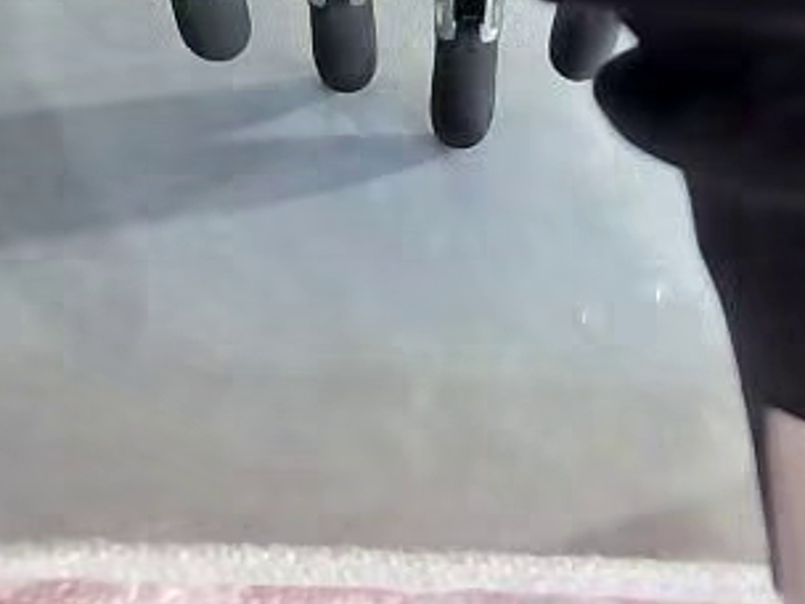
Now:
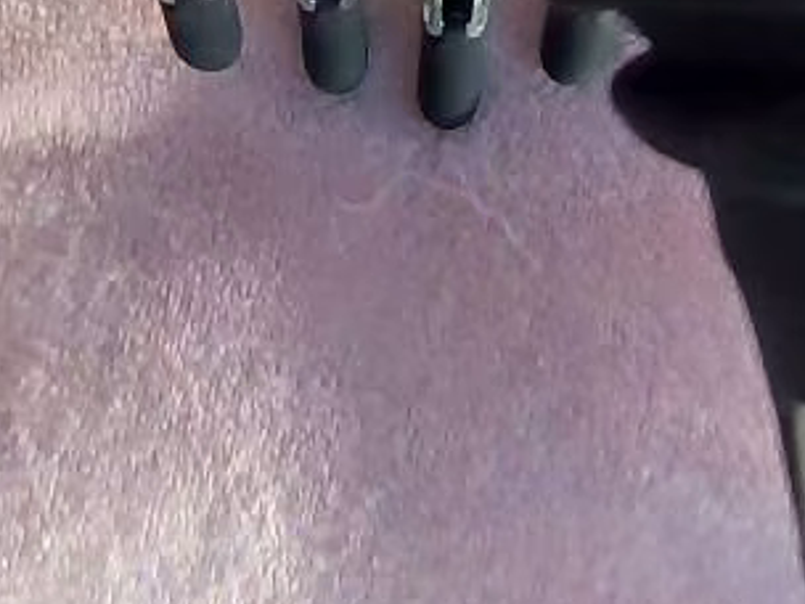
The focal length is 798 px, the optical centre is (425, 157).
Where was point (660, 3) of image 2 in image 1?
on the gripper
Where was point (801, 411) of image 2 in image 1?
on the gripper
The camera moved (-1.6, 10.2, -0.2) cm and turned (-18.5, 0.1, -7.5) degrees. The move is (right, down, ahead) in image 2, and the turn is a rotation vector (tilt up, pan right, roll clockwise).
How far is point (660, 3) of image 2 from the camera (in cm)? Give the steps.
In image 1: it moves with the camera, so can't triangulate
Depth by eye ≈ 5.8 cm
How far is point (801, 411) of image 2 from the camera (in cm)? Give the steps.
In image 1: it moves with the camera, so can't triangulate
Depth by eye ≈ 6.1 cm
